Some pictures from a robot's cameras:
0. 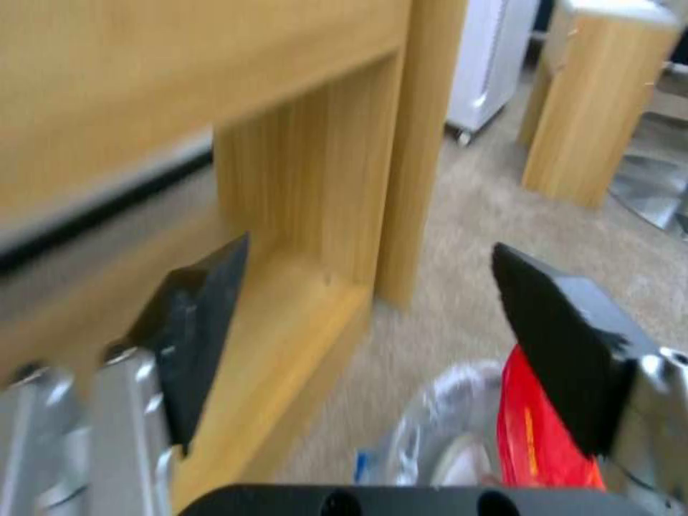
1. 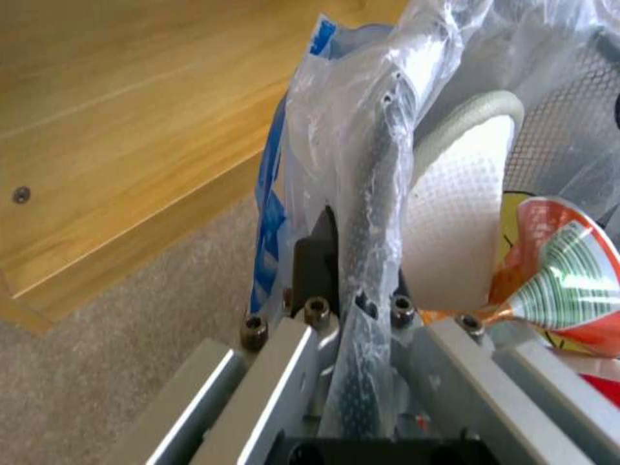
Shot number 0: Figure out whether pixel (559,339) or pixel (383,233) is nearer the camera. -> pixel (559,339)
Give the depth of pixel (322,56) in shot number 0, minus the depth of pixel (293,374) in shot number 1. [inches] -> 9.3
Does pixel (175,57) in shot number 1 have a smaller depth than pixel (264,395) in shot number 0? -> Yes
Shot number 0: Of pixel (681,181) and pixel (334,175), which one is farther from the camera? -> pixel (681,181)
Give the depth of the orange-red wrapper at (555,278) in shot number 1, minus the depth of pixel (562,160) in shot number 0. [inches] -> -36.4
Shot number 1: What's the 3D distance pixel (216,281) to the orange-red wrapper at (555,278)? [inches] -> 14.4
